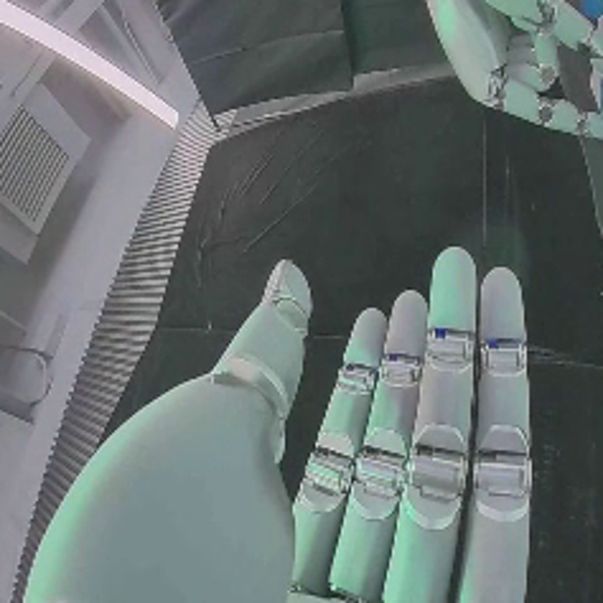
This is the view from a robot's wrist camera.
Relative to the camera, the spot at pixel x=146, y=319 sits at a depth of 1.3 metres.
In terms of distance to the camera, between the spot at pixel x=232, y=301 and the spot at pixel x=26, y=306 the larger belongs to the spot at pixel x=26, y=306.
From the viewpoint of this photo, the spot at pixel x=120, y=197 is 2.0 metres away.
The distance from the spot at pixel x=255, y=187 to the spot at pixel x=304, y=113 is 0.3 metres.
In camera coordinates, the spot at pixel x=133, y=31 has a depth of 2.2 metres.
The camera sees the spot at pixel x=304, y=113 at a depth of 1.3 metres.
